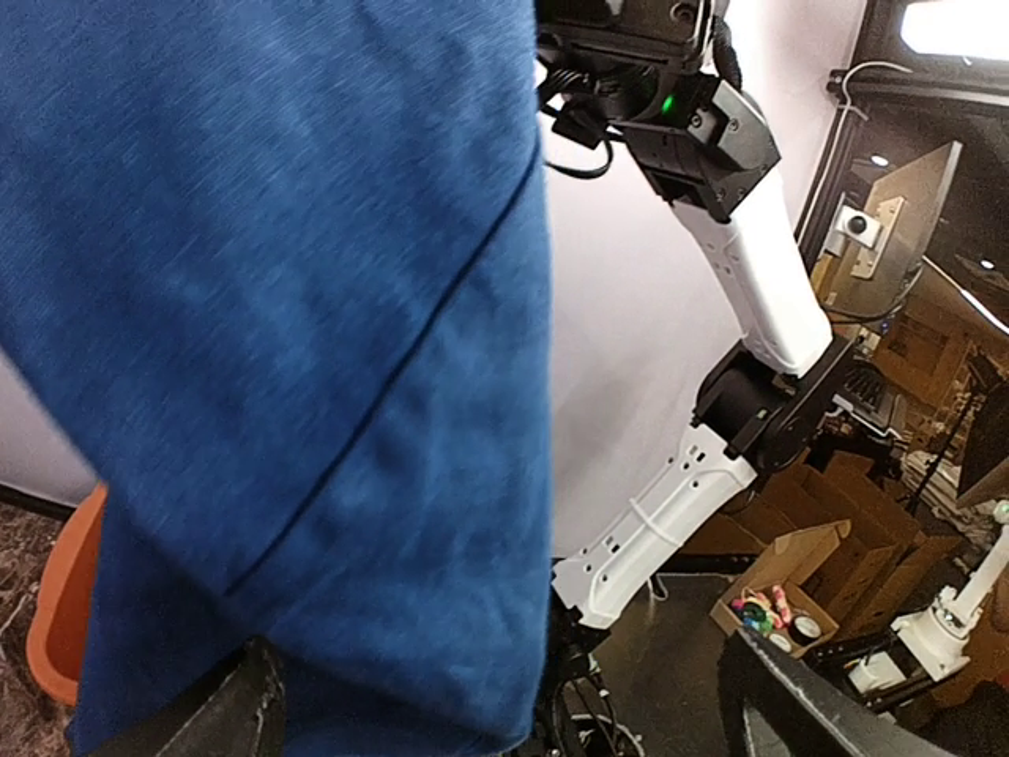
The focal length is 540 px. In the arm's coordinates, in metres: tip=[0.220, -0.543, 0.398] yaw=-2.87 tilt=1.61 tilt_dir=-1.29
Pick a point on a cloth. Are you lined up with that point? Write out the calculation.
Cloth: pixel (275, 261)
Going straight down, the gripper lands at: (504, 667)
Offset right in the image ≈ -0.049 m
Offset up in the image ≈ -0.002 m
Image right, in the arm's axes = (cos(yaw), sin(yaw)) = (cos(-2.87), sin(-2.87)) = (-0.963, -0.268)
Image up, in the arm's axes = (-sin(yaw), cos(yaw)) = (0.268, -0.963)
Move = offset right × image right + offset up × image up = -0.049 × (-0.963, -0.268) + (-0.002) × (0.268, -0.963) = (0.047, 0.015) m
New position = tip + move = (0.220, -0.543) + (0.047, 0.015) = (0.267, -0.528) m
Distance to move = √(0.047² + 0.015²) = 0.049 m
Lined up (within 0.02 m)? 0.049 ≥ 0.02, so no
